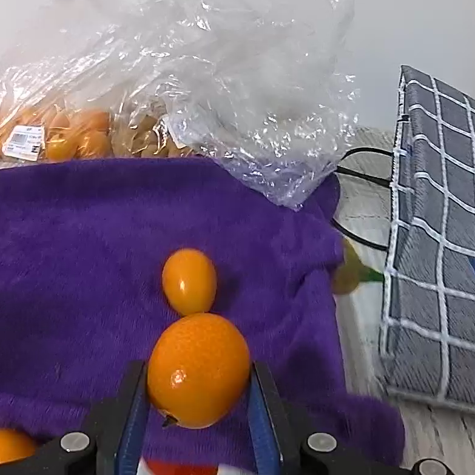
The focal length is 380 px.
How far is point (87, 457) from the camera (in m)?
0.072
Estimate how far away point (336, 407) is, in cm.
14.5
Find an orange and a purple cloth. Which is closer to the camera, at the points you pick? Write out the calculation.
Orange: pixel (198, 366), depth ~ 10.4 cm
Purple cloth: pixel (54, 298), depth ~ 23.2 cm
Compare the depths: 10.4 < 23.2
Closer: orange
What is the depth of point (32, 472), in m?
0.064
